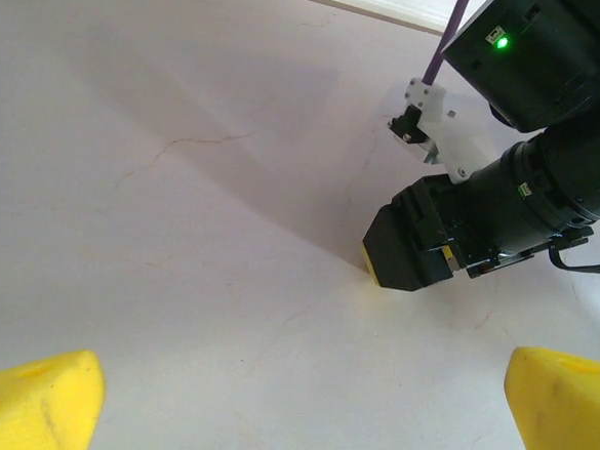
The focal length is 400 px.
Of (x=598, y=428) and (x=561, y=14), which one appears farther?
(x=561, y=14)

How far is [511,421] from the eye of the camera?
0.298 meters

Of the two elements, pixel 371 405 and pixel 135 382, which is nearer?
pixel 135 382

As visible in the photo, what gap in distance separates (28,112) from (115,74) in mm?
81

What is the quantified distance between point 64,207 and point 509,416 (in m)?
0.344

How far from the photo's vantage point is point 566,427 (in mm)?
75

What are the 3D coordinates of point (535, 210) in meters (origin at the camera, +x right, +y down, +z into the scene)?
(0.126, -0.008, 0.214)

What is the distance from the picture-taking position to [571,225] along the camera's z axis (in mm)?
211

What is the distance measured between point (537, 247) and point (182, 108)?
0.945 ft

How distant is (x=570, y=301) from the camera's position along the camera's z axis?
409mm

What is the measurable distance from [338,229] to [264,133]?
0.112 metres

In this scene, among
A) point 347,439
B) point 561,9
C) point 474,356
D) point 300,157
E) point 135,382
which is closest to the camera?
point 561,9

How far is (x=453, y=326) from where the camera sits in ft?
1.075

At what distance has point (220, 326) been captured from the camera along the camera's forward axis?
25.0 cm

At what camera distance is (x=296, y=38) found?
0.487 meters

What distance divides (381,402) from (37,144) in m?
0.289

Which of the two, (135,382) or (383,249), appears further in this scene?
(383,249)

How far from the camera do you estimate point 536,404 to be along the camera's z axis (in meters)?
0.084

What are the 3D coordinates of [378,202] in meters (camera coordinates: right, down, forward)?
(0.074, -0.021, 0.377)

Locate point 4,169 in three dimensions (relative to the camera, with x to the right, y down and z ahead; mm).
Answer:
(-187, -35, 251)

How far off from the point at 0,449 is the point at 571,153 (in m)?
0.234

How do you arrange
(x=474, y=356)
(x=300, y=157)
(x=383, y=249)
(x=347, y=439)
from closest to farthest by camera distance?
(x=347, y=439), (x=383, y=249), (x=474, y=356), (x=300, y=157)

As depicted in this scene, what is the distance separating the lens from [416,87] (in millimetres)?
282
